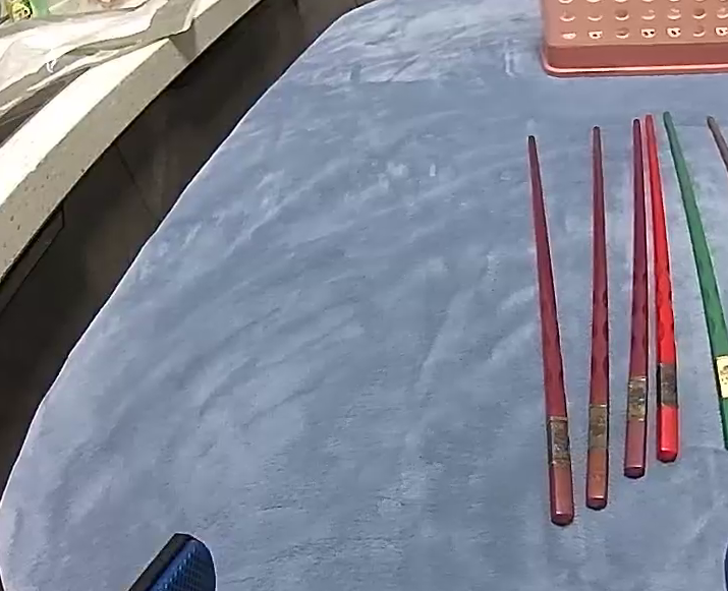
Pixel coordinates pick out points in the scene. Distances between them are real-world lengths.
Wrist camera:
point x=670, y=12 to point x=276, y=68 dist:
0.614 meters.
distance point x=342, y=422 to point x=436, y=233:
0.117 meters.
range to point x=410, y=25:
0.578 meters.
depth at point x=276, y=68:
0.867 meters.
